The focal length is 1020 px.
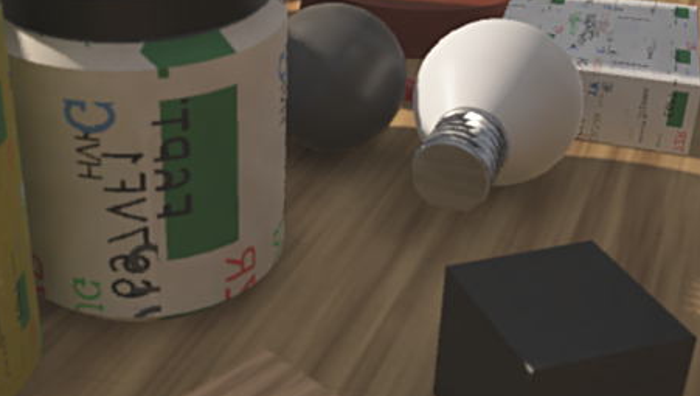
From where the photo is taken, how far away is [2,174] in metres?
0.234

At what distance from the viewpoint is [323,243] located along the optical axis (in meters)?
0.339

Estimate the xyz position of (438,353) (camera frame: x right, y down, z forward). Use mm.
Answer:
(22, 40, 270)

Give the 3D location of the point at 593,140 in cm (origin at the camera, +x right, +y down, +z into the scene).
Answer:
(9.4, -2.3, 40.9)

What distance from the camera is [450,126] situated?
32.5 cm

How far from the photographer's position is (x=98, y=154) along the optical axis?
0.860 feet

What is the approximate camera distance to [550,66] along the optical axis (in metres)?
0.344

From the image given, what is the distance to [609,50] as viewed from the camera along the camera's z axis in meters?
0.412

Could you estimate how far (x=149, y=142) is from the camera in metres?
0.262

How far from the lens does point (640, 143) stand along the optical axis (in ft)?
1.327

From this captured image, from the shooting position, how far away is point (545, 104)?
0.341m
